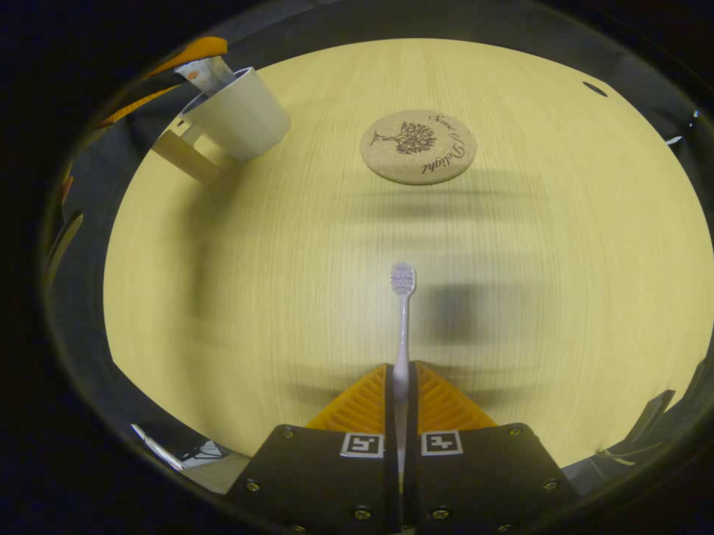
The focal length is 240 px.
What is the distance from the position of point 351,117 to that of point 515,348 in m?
0.25

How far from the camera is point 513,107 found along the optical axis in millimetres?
143

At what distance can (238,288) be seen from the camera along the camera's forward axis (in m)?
0.18

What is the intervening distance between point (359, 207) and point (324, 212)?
0.03 m

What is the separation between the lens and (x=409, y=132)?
16.1 cm

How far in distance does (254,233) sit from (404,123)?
0.16 metres

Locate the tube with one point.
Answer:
[204,73]

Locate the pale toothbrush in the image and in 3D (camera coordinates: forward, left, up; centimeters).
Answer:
(402, 297), at (13.8, -2.7, -2.0)

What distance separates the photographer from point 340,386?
5.64 inches

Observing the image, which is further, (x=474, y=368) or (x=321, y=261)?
(x=321, y=261)

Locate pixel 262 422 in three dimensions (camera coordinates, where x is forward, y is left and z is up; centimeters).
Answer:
(15.4, 9.1, -14.9)

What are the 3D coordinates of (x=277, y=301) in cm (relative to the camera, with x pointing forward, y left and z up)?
(16.4, 5.8, -2.7)

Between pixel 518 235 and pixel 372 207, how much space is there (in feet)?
0.34

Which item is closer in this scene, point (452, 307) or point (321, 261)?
point (452, 307)

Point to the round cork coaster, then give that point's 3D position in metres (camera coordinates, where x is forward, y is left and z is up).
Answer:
(419, 146), at (0.156, -0.043, 0.105)

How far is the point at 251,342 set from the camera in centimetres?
16.5

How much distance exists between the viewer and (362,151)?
0.548ft

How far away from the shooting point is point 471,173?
0.14 metres

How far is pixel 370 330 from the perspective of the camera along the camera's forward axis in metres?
0.14

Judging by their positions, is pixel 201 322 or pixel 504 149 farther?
pixel 201 322
